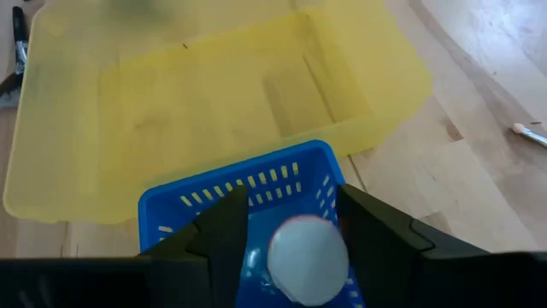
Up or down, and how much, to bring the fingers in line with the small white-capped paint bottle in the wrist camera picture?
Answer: Measured in the wrist cam image, the small white-capped paint bottle's vertical distance from the end effector's aim line is 0.9 cm down.
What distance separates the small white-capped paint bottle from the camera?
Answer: The camera sees the small white-capped paint bottle at a depth of 9.2 cm.
